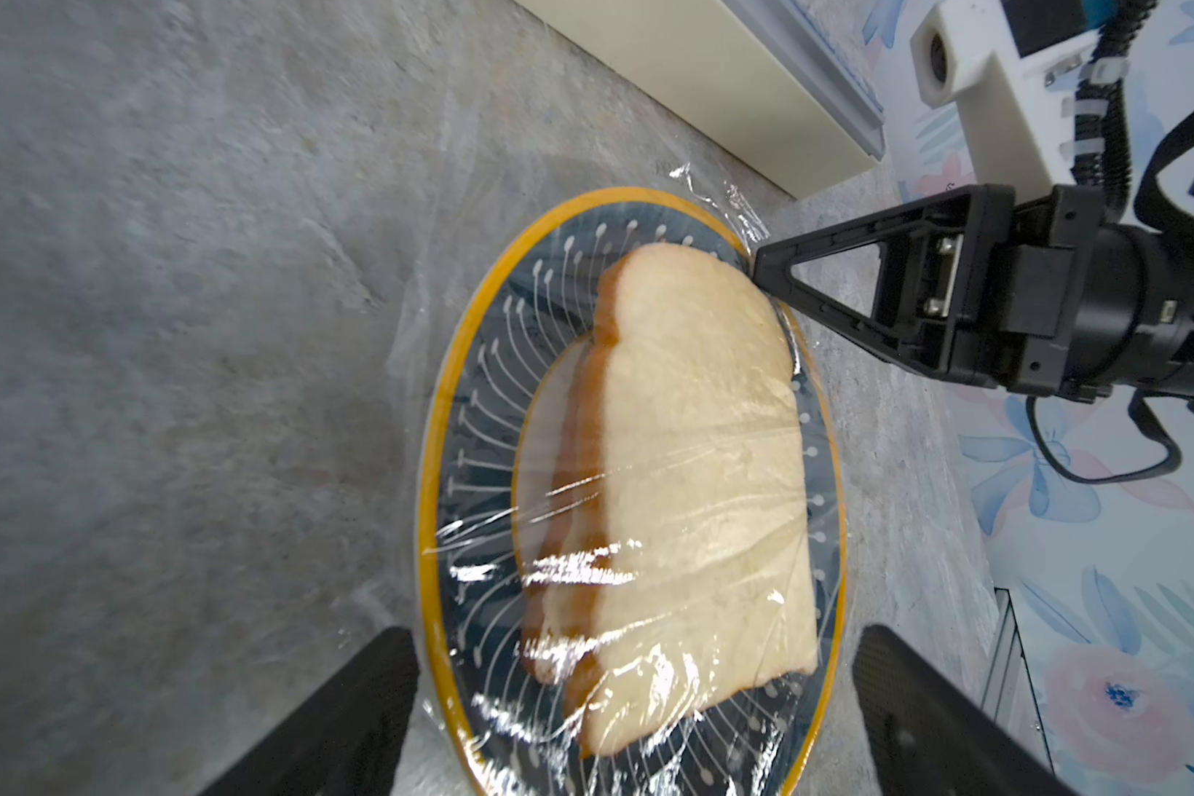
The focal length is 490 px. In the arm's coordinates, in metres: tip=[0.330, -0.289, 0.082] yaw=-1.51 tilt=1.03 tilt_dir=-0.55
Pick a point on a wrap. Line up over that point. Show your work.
Wrap: pixel (593, 565)
Spot straight below the gripper: (570, 628)
Gap right in the image ≈ 0.005 m
Gap up in the image ≈ 0.012 m
Image right, in the arm's axes = (cos(yaw), sin(yaw)) = (cos(-1.51), sin(-1.51)) = (0.061, -0.998)
Image up, in the arm's axes = (-sin(yaw), cos(yaw)) = (0.998, 0.061)
Move = gap right * image right + gap up * image up = 0.005 * (0.061, -0.998) + 0.012 * (0.998, 0.061) = (0.012, -0.004) m
Target = tip + move = (0.330, -0.289) + (0.012, -0.004) = (0.342, -0.293) m
Distance to move = sqrt(0.012^2 + (-0.004)^2) = 0.013 m
Lined up to begin with (within 0.02 m)? 0.013 < 0.02, so yes
